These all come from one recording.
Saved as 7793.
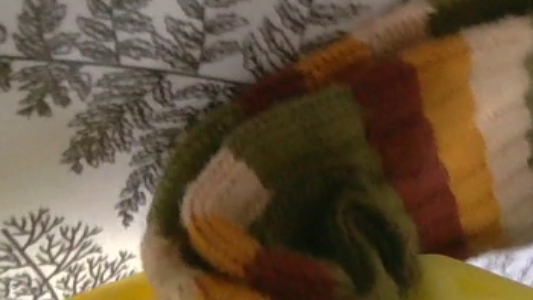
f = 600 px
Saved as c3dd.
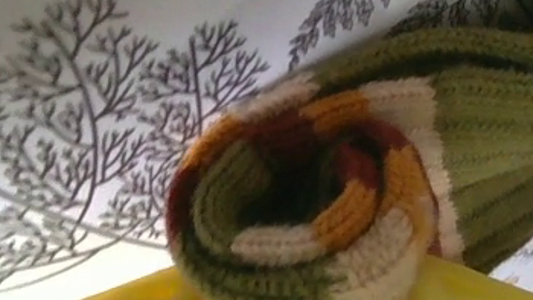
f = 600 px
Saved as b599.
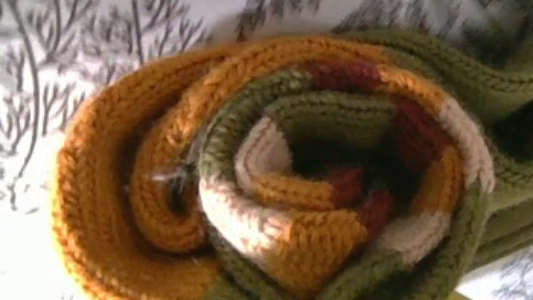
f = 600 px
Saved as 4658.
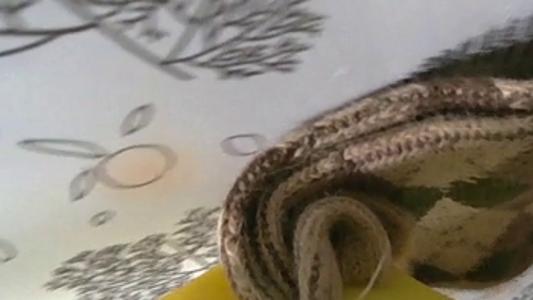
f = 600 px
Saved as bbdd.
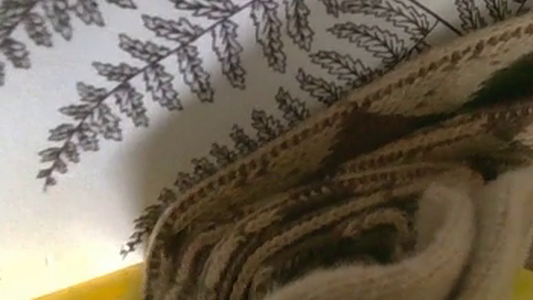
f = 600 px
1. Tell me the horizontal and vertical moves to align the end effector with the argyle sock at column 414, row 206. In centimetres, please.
1.4 centimetres right / 2.1 centimetres up
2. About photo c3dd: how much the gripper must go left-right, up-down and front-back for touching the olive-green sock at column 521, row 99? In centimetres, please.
3.1 centimetres right / 3.0 centimetres up / 0.6 centimetres forward
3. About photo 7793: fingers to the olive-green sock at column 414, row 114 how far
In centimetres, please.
3.2 centimetres
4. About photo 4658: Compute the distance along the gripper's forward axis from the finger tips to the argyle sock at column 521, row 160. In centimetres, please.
0.5 centimetres
